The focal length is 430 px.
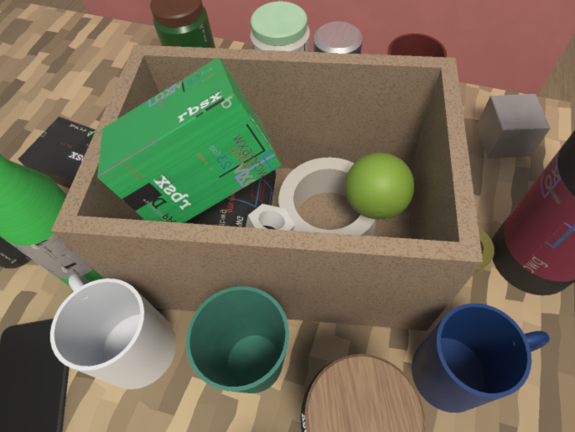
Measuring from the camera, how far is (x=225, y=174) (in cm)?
33.7

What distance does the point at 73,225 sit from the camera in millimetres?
315

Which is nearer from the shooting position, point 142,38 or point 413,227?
point 413,227

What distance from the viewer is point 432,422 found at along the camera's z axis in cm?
38.9

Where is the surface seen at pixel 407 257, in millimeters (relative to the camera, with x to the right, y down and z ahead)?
(81, 27, 287)

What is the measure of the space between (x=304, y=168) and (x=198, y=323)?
0.677 feet

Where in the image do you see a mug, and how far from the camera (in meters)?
(109, 330), 0.441 meters

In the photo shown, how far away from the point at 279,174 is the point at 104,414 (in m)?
0.309

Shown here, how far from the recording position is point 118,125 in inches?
13.68

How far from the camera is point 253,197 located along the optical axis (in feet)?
1.411

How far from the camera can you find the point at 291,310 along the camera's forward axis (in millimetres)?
418

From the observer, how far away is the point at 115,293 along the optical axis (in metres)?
0.397

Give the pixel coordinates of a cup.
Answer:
[238,340]

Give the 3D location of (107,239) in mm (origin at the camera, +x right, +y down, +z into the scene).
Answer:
(-129, 17, 316)

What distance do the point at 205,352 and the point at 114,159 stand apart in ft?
0.569

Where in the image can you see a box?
(59, 151)

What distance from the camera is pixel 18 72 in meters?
0.654

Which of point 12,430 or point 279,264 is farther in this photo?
point 12,430

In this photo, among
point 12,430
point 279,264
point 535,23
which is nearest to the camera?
point 279,264

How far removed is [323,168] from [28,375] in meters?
0.355
